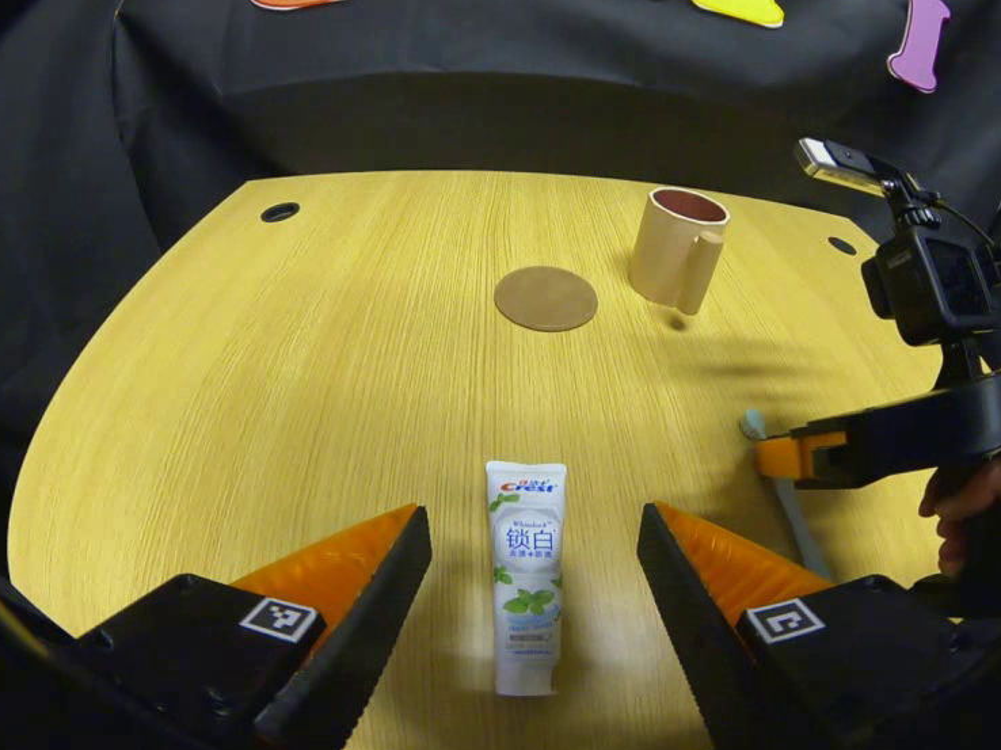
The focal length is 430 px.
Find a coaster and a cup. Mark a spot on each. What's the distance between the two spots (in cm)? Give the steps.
Coaster: pixel (544, 297), depth ≈ 34.6 cm
Cup: pixel (677, 247), depth ≈ 31.9 cm
Gap across the image ≈ 11.3 cm
Depth gap = 34.6 − 31.9 = 2.7 cm
Total distance = √(gap across the image² + depth gap²) = √(11.3² + 2.7²) = 11.6 cm
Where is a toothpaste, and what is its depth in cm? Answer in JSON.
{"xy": [526, 487], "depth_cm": 20.6}
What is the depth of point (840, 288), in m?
0.425
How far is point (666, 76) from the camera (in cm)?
44.8
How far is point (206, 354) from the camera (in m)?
0.260
